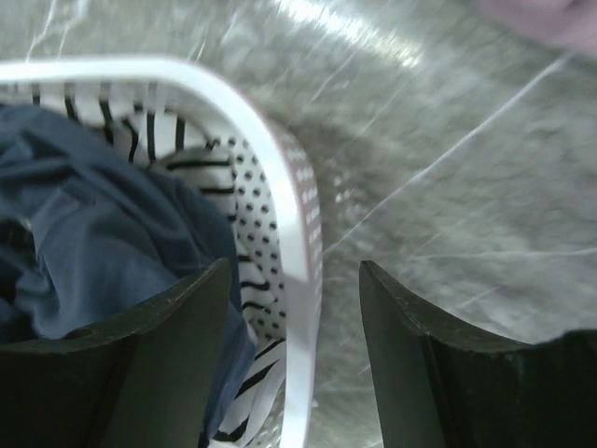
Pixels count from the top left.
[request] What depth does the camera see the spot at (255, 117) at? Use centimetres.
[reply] 13.8 cm
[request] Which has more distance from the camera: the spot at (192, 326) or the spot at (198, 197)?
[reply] The spot at (198, 197)
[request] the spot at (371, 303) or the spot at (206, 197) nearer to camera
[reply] The spot at (371, 303)
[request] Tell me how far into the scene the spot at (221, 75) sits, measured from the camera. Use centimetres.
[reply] 23.7 cm
